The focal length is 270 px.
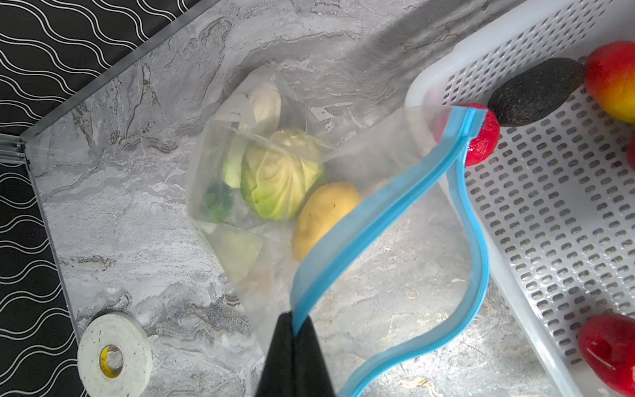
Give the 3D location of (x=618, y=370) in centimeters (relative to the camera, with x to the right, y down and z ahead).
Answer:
(25.2, 13.4, 26.2)

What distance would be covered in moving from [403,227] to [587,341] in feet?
0.597

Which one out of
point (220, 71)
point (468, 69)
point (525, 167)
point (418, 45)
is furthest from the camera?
point (220, 71)

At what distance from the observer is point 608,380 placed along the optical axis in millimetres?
269

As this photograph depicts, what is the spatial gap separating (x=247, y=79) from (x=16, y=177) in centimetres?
48.3

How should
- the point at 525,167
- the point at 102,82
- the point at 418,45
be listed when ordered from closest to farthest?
1. the point at 525,167
2. the point at 418,45
3. the point at 102,82

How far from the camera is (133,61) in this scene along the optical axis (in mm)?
418

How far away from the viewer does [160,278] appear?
1.266ft

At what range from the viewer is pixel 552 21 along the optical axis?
24.0 centimetres

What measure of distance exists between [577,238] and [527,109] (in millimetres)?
140

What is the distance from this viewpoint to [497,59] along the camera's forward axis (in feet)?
0.830

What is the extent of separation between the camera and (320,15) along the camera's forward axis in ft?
1.157

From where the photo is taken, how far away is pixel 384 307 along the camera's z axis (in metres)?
0.340

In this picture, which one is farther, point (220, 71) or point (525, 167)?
point (220, 71)

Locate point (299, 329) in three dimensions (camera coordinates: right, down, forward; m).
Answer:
(-0.006, 0.037, 0.087)

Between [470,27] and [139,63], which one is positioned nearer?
[470,27]

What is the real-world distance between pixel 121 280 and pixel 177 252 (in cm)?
10.4

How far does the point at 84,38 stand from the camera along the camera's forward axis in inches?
14.52

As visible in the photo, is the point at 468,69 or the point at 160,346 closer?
the point at 468,69

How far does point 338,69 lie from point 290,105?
7.6 cm

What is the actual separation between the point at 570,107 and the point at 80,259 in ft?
2.224

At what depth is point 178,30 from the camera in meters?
0.400

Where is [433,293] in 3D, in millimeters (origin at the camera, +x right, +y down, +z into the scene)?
(131, 99, 331)
